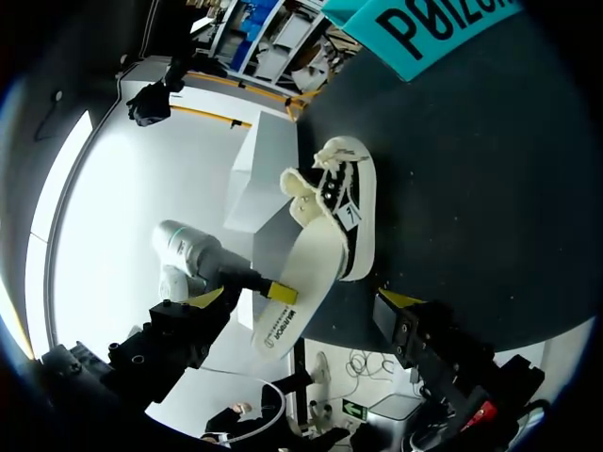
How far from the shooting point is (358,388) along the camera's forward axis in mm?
985

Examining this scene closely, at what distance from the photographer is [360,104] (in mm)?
364

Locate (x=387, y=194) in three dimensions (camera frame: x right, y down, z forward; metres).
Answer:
(0.129, -0.045, 0.283)

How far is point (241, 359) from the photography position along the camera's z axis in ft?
4.213

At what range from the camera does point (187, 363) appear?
0.065 m

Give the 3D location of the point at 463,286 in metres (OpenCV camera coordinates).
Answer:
(0.179, 0.070, 0.160)

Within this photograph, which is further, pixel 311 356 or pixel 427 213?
pixel 311 356

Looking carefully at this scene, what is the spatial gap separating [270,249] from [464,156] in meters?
0.591

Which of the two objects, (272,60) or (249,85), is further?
(249,85)

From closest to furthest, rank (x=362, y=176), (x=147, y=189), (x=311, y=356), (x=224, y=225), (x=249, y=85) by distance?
1. (x=362, y=176)
2. (x=224, y=225)
3. (x=147, y=189)
4. (x=311, y=356)
5. (x=249, y=85)

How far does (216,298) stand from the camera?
0.099 metres

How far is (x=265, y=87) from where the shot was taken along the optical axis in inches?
78.97

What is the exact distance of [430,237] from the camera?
211 millimetres

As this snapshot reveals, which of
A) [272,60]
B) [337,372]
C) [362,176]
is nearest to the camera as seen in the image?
[362,176]

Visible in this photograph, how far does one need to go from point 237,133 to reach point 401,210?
7.059ft

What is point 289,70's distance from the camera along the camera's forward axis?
207.4 cm

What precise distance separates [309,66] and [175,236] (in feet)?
8.524

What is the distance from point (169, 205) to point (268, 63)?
6.059ft

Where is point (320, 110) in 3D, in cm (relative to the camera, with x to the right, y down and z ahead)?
(5.2, -33.1, 51.2)

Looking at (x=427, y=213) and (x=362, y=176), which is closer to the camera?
(x=427, y=213)

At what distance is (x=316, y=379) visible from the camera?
4.490 feet

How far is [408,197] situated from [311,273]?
17.5cm
